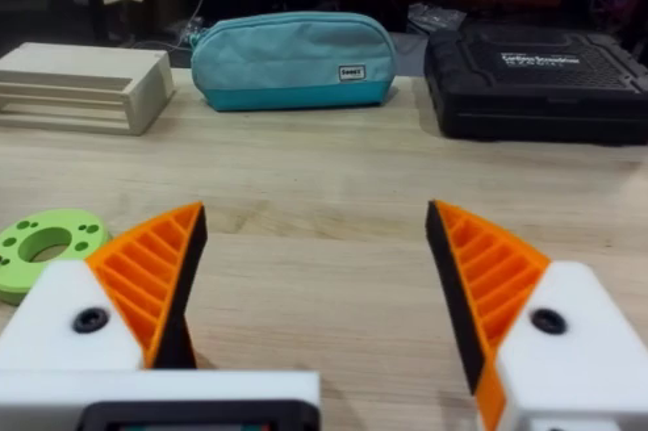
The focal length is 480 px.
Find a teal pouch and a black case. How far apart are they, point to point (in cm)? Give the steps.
Teal pouch: at (292, 57), depth ~ 54.3 cm
Black case: at (554, 83), depth ~ 48.5 cm
Offset across the image ~ 27.0 cm
Depth offset = 54.3 - 48.5 = 5.8 cm
Distance = sqrt(offset across the image**2 + depth offset**2) = sqrt(27.0**2 + 5.8**2) = 27.6 cm
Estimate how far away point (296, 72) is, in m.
0.547
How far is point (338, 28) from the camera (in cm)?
54.2
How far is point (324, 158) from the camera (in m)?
0.492
